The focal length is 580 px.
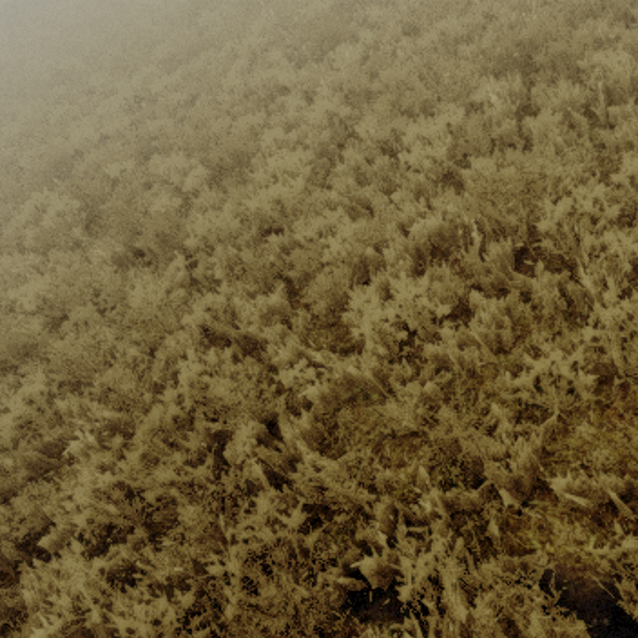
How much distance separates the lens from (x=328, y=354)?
4793mm

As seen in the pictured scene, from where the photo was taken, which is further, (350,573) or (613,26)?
(613,26)

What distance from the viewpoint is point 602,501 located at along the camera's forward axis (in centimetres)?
336

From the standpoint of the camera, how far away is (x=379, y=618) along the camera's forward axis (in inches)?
139

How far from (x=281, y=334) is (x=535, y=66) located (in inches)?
175

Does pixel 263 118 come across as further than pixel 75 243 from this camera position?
No

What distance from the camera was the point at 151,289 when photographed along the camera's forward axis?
5999mm

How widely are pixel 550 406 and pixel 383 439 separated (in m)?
1.15

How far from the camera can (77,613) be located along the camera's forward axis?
4127mm

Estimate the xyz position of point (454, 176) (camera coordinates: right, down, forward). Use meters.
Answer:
(1.39, -1.49, 5.80)

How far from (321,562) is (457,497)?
3.04ft

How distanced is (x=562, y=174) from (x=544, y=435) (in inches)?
89.7

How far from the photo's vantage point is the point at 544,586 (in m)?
3.28

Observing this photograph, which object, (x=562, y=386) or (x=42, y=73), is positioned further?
(x=42, y=73)

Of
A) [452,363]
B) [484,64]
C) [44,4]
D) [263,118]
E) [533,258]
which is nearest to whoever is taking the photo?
[452,363]

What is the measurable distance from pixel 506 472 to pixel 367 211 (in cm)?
329

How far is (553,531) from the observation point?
134 inches

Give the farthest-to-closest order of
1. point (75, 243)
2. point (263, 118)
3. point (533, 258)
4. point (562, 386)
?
1. point (75, 243)
2. point (263, 118)
3. point (533, 258)
4. point (562, 386)

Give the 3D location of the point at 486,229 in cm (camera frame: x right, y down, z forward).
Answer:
(137, -76, 464)

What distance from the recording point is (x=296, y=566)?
387 cm

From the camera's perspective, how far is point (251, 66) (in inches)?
390

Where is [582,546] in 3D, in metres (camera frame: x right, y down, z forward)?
(1.44, 1.21, 3.30)

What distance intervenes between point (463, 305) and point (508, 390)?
886 millimetres
